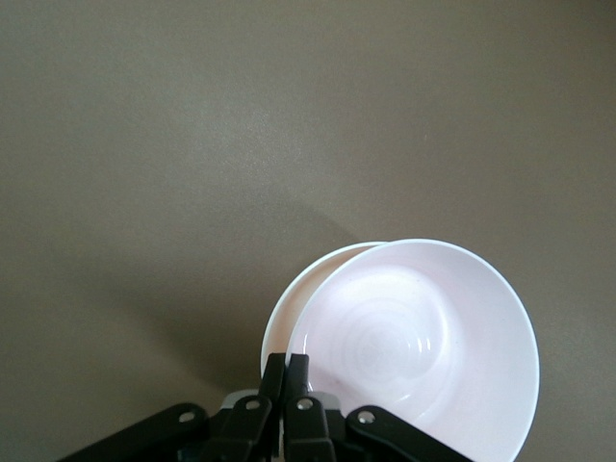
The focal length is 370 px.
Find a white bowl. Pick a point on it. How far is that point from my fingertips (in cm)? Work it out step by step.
Where the fingertips would meet: at (287, 376), depth ≈ 16.4 cm
White bowl: at (416, 331), depth ≈ 20.0 cm
Forward = object depth - fingertip depth = 20.0 - 16.4 = 3.6 cm
Right of the fingertips ≈ 6.7 cm
Down from the fingertips ≈ -1.0 cm
Total distance = √(forward² + right² + down²) = √(3.6² + 6.7² + (-1.0)²) = 7.7 cm
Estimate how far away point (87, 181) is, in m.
0.21
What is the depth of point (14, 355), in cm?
20.8
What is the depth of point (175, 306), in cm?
21.8
